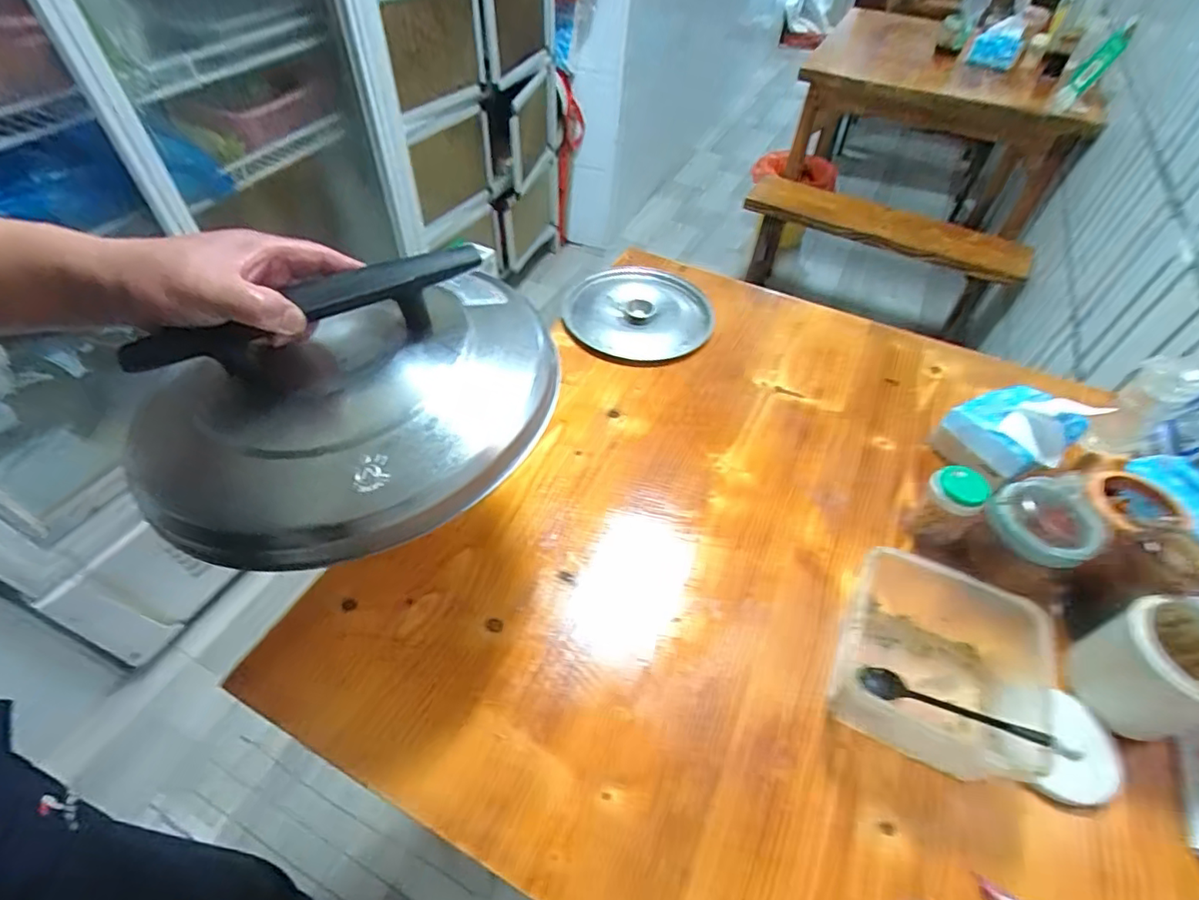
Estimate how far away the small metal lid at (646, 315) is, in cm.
80.7
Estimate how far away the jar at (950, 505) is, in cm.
56.7
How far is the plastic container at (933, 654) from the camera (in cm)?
46.1
